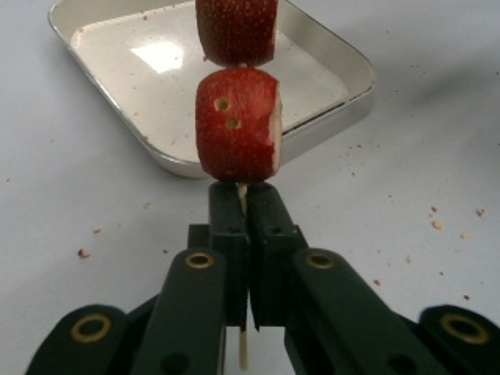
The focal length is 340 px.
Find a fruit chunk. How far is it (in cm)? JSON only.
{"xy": [238, 97], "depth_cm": 7.4}
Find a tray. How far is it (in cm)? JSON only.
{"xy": [130, 38], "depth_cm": 20.9}
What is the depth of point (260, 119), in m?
0.07
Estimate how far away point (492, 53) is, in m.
0.27
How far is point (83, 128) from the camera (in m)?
0.17
